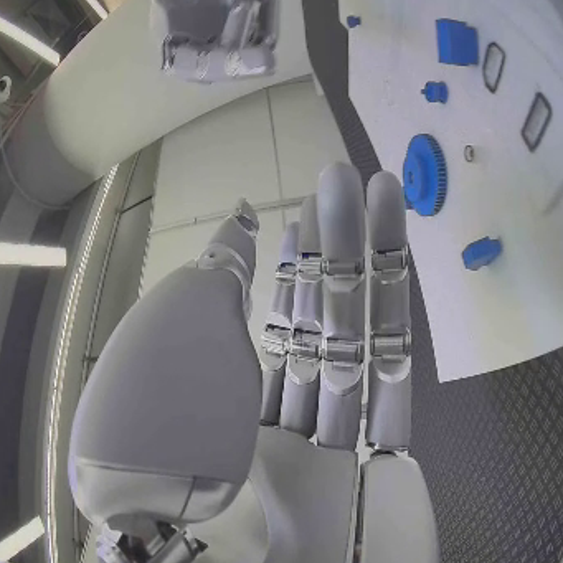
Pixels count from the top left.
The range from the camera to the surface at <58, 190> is 1221 millimetres.
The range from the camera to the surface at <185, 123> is 1401 millimetres.
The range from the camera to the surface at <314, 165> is 1123 millimetres.
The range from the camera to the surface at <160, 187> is 1272 millimetres.
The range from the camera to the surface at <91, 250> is 1365 millimetres.
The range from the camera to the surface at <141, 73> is 947 millimetres.
